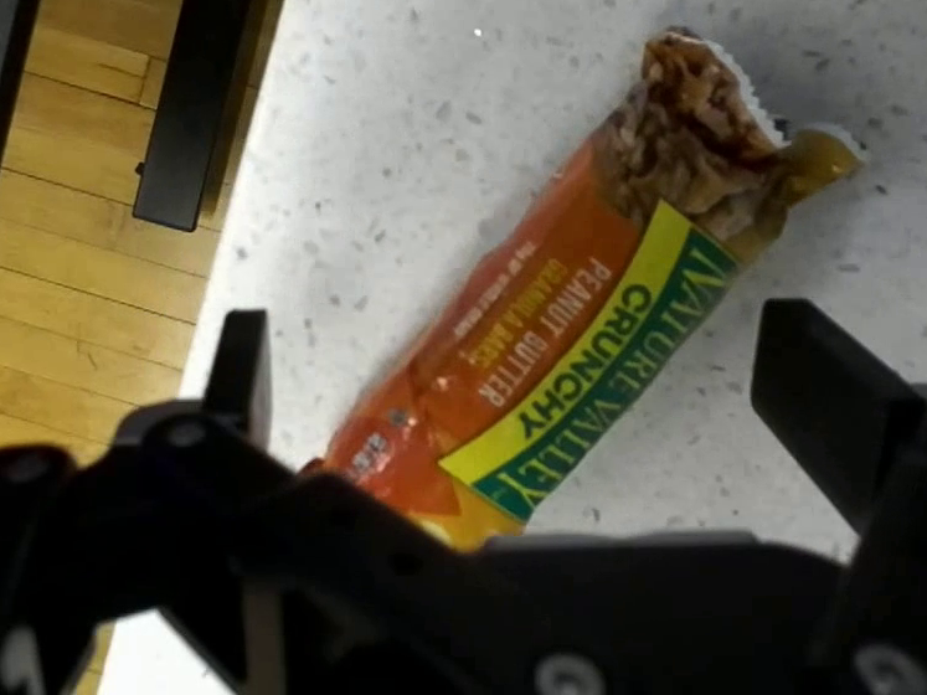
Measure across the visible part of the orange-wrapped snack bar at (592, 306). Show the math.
True span ≈ 3.8 cm
Edge pixels: (508, 239), (663, 363)
Span in pixels = sqrt((663 - 508)^2 + (363 - 239)^2) = 198 px
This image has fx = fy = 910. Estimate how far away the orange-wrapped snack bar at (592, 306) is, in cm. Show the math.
Distance from the camera = focal length * true span / span in pixels = 910 * 3.8 / 198 = 17.5 cm
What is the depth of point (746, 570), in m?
0.089
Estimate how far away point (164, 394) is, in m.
1.099
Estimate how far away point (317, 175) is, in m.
0.198
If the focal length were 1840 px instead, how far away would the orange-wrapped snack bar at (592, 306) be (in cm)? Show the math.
Distance from the camera = focal length * true span / span in pixels = 1840 * 3.8 / 198 = 35.3 cm
